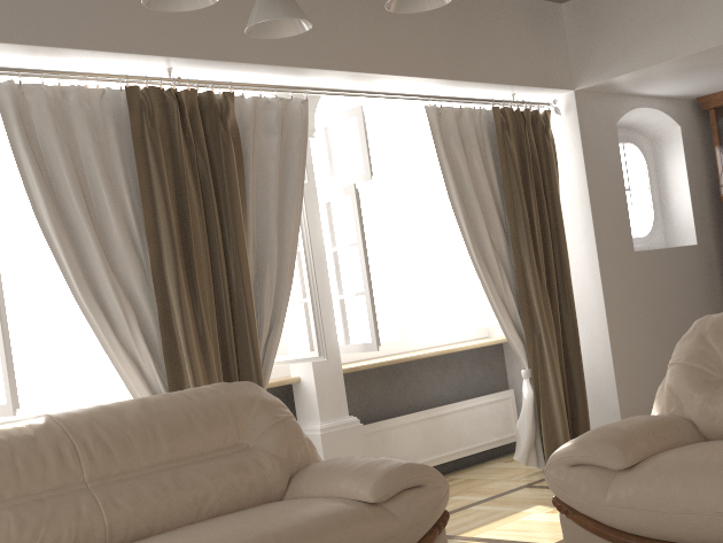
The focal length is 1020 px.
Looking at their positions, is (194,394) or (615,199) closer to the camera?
(194,394)

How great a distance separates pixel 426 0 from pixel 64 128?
7.49 feet

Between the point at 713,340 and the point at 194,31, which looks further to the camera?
the point at 194,31

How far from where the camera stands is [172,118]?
459cm

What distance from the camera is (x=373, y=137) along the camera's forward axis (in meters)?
6.60

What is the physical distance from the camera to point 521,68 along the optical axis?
6064 millimetres

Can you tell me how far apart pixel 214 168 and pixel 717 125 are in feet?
13.5

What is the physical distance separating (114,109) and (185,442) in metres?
1.62

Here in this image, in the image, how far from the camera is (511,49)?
19.8 feet

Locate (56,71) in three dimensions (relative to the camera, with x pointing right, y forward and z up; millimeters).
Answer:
(-1229, 4261, 807)

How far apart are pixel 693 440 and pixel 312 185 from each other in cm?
271

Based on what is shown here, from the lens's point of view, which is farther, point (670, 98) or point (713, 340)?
point (670, 98)

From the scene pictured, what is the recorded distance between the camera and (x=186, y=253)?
179 inches

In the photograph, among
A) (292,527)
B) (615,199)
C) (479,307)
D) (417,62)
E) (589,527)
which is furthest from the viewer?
(479,307)

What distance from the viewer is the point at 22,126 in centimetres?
420

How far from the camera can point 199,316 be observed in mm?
4503

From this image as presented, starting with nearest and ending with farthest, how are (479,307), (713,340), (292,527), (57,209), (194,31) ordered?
(292,527), (713,340), (57,209), (194,31), (479,307)

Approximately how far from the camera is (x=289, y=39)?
4.94m

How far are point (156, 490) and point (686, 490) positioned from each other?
173 cm

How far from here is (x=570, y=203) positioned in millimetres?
6472

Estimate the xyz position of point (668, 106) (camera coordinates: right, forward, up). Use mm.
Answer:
(2171, 7100, 1171)

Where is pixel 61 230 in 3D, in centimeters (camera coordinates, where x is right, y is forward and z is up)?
(-122, 425, 17)

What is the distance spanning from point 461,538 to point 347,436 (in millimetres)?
1072
